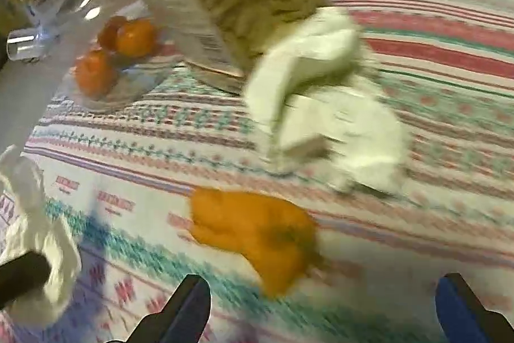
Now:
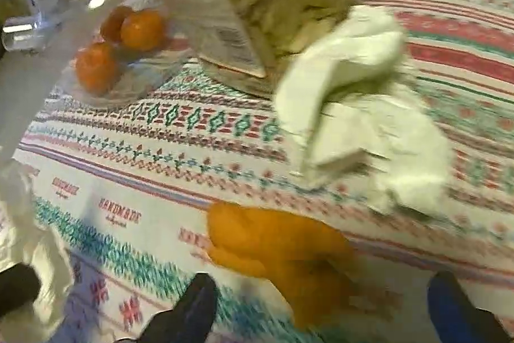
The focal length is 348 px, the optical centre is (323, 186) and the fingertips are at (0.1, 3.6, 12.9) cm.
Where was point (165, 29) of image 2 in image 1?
[157, 37]
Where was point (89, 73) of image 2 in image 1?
[88, 79]
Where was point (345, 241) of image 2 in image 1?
[309, 218]
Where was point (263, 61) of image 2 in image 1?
[238, 62]
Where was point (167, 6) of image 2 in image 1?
[155, 16]
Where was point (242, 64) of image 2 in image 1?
[220, 65]
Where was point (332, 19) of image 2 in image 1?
[300, 21]
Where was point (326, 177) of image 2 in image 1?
[294, 162]
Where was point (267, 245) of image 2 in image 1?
[242, 225]
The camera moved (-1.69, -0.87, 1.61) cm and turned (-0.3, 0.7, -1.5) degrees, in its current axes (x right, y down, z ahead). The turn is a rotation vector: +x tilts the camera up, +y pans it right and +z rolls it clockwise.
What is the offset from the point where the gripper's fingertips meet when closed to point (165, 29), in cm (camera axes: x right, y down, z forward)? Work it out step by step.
Same point in image 1: (157, 37)
Lens distortion: too large to triangulate
Depth ≈ 22.7 cm
Right of the camera ≈ -12.1 cm
Down from the camera ≈ -12.0 cm
From the fingertips = (right, down, depth) − fingertips = (-12.1, -12.0, 22.7) − (0.1, 3.6, 12.9) = (-12.2, -15.6, 9.8) cm
Between the fingers? no
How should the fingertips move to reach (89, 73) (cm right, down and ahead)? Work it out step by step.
Same point in image 1: (88, 79)
Lens distortion: too large to triangulate
Depth ≈ 21.2 cm
Right of the camera ≈ -17.9 cm
Down from the camera ≈ -8.7 cm
From the fingertips = (right, down, depth) − fingertips = (-17.9, -8.7, 21.2) − (0.1, 3.6, 12.9) = (-18.0, -12.3, 8.3) cm
Between the fingers? no
